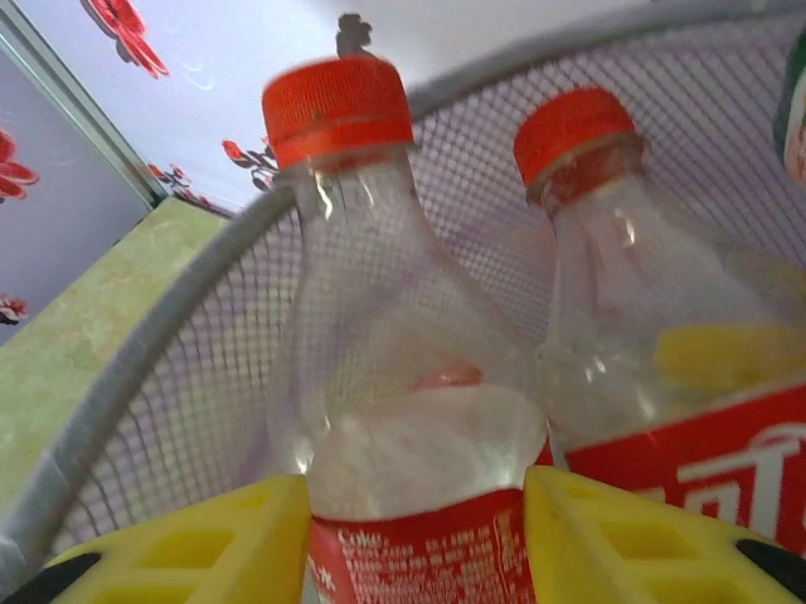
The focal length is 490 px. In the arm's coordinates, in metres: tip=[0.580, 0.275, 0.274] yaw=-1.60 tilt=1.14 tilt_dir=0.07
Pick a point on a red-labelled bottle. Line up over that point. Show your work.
Red-labelled bottle: pixel (423, 503)
Where the gripper would land: (415, 494)
Error right in the picture ≈ 0.002 m
Error up in the picture ≈ -0.005 m
Picture right, in the arm's axes = (cos(yaw), sin(yaw)) = (cos(-1.60), sin(-1.60)) = (-0.029, -1.000)
Picture up, in the arm's axes = (-sin(yaw), cos(yaw)) = (1.000, -0.029)
Move = error right × picture right + error up × picture up = 0.002 × (-0.029, -1.000) + (-0.005) × (1.000, -0.029) = (-0.005, -0.002) m
Goal = tip + move = (0.580, 0.275) + (-0.005, -0.002) = (0.575, 0.273) m
Distance to move = √((-0.005)² + (-0.002)²) = 0.005 m
Lined up to begin with (within 0.02 m)? 0.005 < 0.02, so yes
